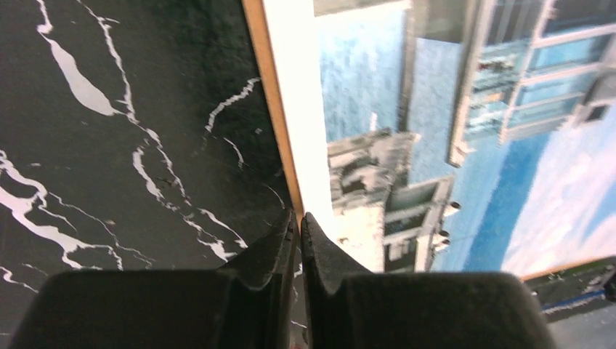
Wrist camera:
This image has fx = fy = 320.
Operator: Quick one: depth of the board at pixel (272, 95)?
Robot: 4.6 in
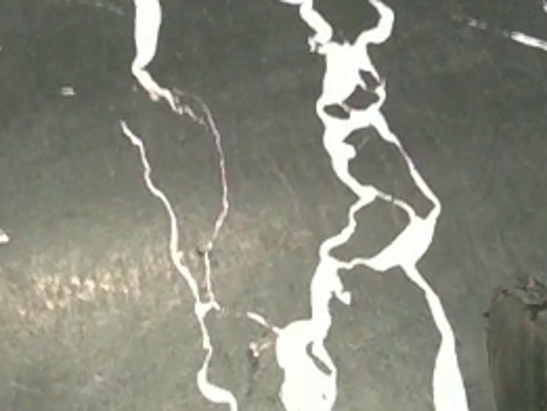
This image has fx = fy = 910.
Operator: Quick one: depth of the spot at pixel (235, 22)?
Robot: 8.6 in
